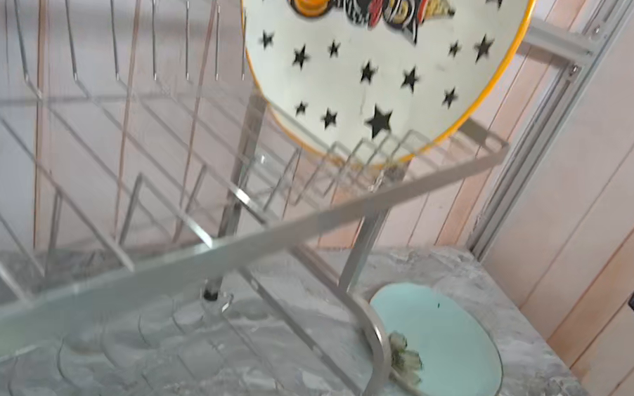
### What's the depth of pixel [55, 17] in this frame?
Roughly 450 millimeters.

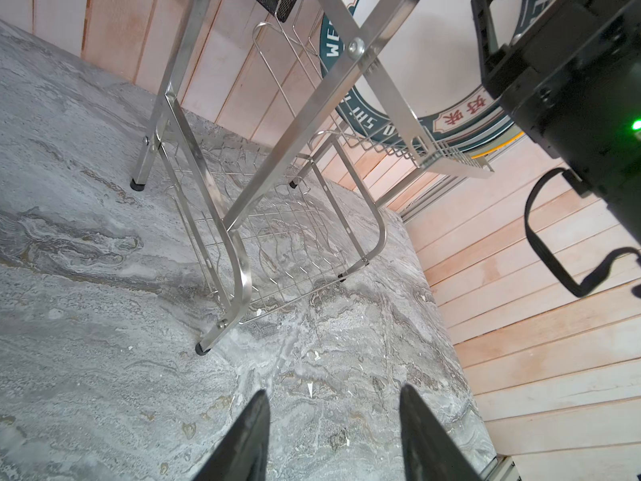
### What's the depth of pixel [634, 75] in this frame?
Roughly 111 millimeters.

